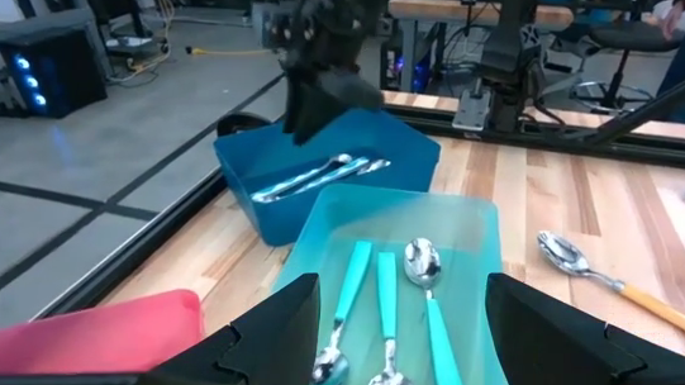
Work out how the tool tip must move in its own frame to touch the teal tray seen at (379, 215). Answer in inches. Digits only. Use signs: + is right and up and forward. (0.2, -3.8, 13.2)
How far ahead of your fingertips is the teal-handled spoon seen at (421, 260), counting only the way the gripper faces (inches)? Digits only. 11.2
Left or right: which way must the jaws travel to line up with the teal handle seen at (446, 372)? right
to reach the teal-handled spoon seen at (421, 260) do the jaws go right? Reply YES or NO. YES
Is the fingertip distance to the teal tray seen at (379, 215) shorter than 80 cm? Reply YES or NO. YES
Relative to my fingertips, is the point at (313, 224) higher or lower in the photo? higher
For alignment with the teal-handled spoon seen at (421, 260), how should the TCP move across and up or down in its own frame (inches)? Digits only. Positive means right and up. (1.8, -5.0)
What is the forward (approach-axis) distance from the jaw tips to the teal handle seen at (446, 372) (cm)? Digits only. 17.1
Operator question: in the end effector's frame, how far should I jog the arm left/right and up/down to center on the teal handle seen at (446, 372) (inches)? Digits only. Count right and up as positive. (2.1, -6.8)
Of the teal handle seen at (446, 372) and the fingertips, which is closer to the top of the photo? the fingertips
